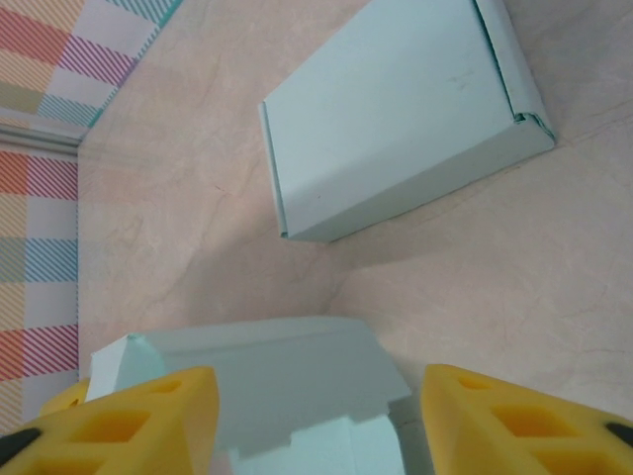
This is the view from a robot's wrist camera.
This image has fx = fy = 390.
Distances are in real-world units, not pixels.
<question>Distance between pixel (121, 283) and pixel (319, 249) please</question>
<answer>40.9 cm.</answer>
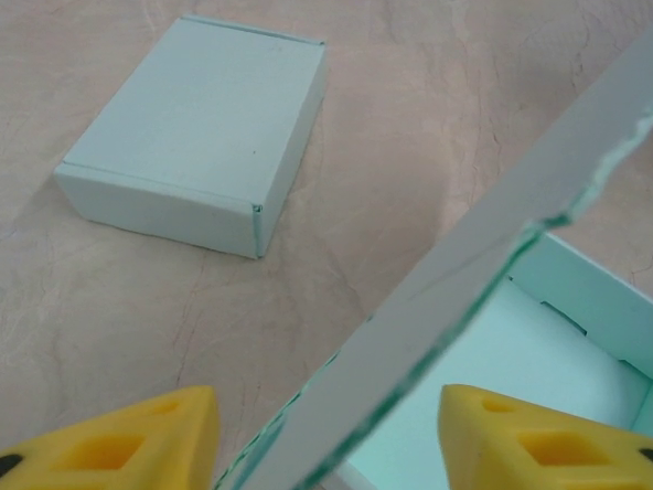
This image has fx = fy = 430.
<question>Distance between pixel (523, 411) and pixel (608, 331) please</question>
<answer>17.3 cm.</answer>
